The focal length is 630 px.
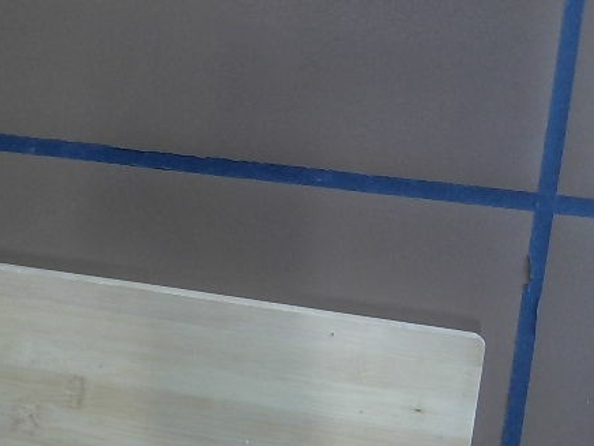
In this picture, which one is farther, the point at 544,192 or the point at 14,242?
the point at 14,242

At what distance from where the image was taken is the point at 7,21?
36.9cm

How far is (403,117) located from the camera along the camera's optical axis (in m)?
0.352

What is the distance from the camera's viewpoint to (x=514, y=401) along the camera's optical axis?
34.8 cm

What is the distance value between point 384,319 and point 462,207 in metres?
0.076

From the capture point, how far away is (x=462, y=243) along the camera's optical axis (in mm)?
349

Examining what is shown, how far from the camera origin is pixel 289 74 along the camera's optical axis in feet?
1.170

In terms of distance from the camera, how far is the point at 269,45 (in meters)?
0.357

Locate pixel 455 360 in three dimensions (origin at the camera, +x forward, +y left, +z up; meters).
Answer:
(0.338, -0.086, -0.074)

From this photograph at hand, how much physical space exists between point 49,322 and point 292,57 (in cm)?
20.2

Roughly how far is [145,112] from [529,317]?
0.245m

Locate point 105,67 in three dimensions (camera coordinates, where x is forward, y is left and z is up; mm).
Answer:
(365, 110, 89)

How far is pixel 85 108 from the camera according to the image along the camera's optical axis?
0.366 m

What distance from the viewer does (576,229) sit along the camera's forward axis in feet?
1.131

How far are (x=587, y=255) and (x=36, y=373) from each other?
315mm

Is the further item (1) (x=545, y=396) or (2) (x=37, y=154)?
(2) (x=37, y=154)

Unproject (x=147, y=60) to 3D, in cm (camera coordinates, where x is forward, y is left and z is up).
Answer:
(36.3, 8.5, 9.3)

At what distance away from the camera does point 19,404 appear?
35.7cm

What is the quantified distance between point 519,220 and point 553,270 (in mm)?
34

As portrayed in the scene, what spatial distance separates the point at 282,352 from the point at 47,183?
16.8 cm

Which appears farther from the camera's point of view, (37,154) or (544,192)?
(37,154)
